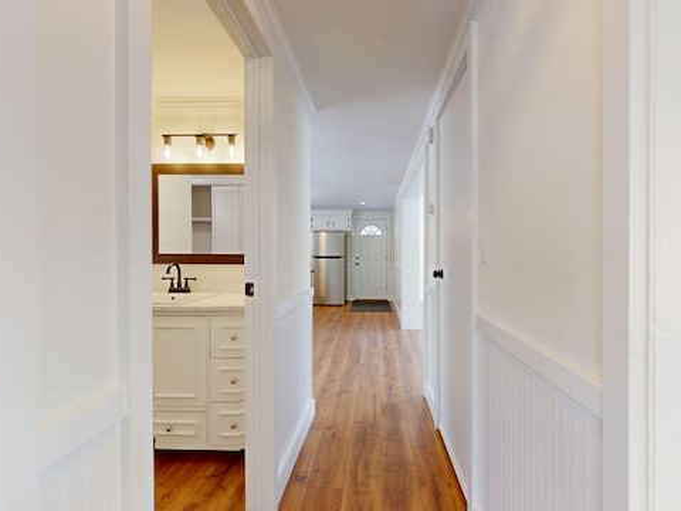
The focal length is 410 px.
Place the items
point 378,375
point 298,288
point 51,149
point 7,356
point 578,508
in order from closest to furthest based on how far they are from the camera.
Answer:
1. point 7,356
2. point 51,149
3. point 578,508
4. point 298,288
5. point 378,375

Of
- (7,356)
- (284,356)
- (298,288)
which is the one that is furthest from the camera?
(298,288)

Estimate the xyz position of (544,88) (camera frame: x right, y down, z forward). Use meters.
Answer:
(0.53, -0.43, 1.04)

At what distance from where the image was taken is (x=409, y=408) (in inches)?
122

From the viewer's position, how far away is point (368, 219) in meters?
9.95

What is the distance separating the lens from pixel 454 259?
2202 millimetres

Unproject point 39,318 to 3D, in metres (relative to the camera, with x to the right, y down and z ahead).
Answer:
(-0.42, 0.09, 0.60)

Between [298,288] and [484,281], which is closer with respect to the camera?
[484,281]

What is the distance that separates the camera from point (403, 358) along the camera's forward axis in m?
4.60

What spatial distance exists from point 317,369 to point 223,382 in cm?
193

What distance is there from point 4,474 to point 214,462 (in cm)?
206

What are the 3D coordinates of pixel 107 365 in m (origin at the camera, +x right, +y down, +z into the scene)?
(-0.40, 0.19, 0.73)

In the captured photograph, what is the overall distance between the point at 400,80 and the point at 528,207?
1609mm

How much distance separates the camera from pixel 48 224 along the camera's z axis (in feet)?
2.04

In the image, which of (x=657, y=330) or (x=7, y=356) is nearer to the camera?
(x=7, y=356)

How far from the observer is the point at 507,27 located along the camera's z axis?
4.28 ft

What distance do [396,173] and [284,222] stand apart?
11.1ft

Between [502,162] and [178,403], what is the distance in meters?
2.12

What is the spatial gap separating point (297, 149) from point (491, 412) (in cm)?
178

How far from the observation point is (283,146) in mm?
2101

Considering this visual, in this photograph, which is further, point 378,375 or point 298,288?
point 378,375

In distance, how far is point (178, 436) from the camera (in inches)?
93.5

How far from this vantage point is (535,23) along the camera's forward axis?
1086 mm
